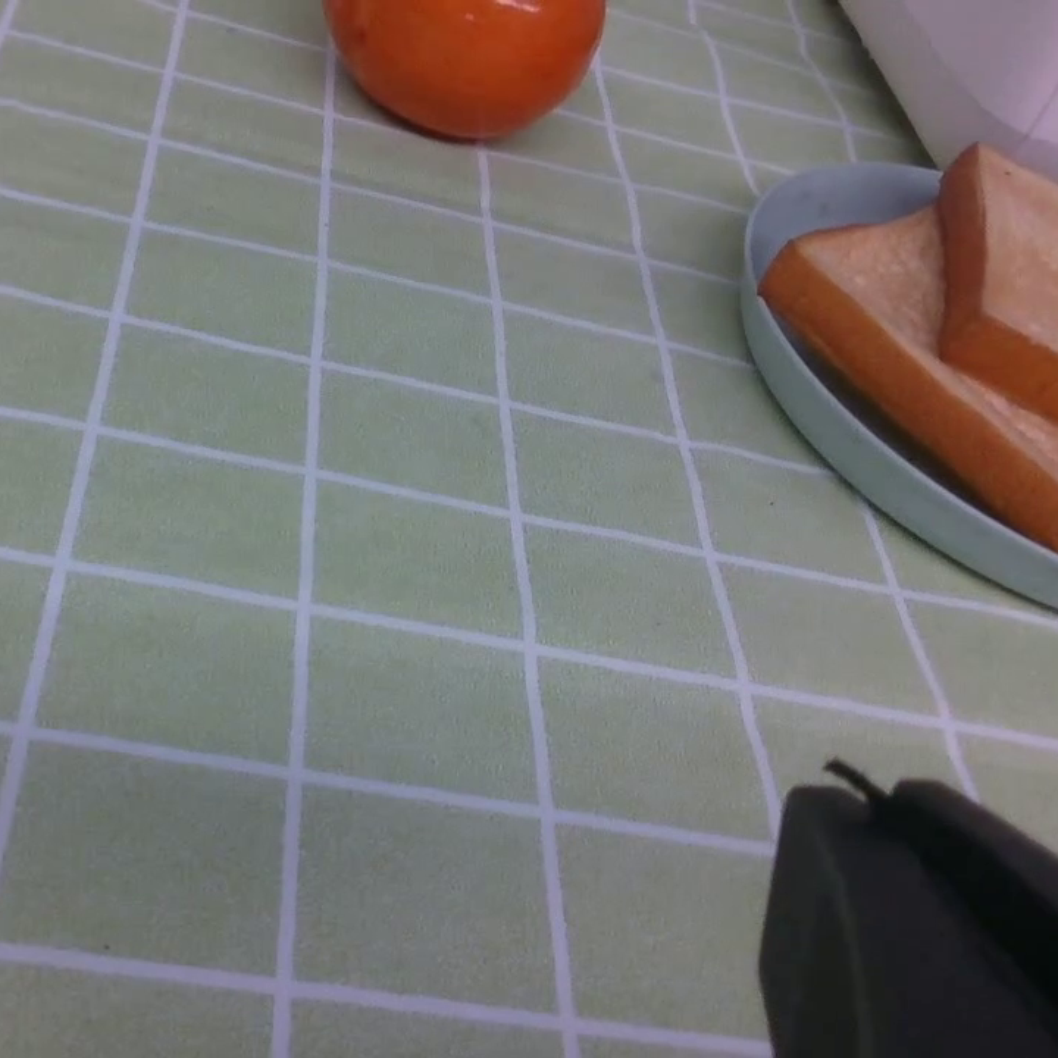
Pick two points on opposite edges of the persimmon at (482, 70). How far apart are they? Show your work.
True size ≈ 6.8 cm
Edges: (348, 70), (585, 70)
Size in pixels = 585 − 348 = 237 px
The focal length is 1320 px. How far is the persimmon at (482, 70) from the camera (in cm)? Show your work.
Depth = focal length × true size / size in pixels = 1320 × 6.8 / 237 = 37.9 cm
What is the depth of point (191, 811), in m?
0.221
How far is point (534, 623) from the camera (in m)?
0.272
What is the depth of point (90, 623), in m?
0.241
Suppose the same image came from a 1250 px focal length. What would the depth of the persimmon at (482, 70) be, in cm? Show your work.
Depth = focal length × true size / size in pixels = 1250 × 6.8 / 237 = 35.9 cm
